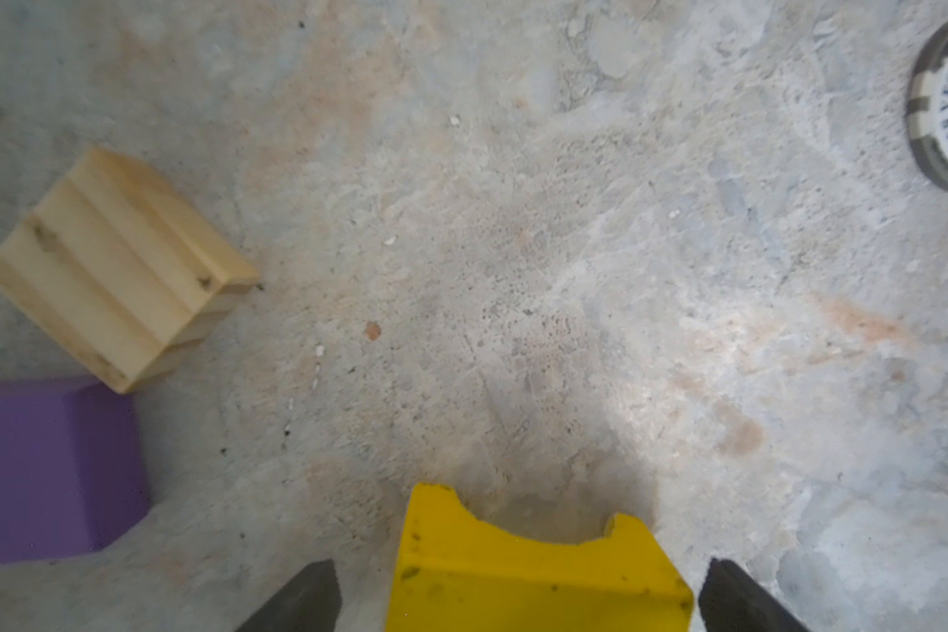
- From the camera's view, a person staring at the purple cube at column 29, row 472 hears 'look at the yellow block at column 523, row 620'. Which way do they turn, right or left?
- Right
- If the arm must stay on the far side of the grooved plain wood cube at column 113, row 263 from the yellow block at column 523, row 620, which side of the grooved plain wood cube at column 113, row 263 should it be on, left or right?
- Left
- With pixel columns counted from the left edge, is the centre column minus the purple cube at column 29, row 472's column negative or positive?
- Positive
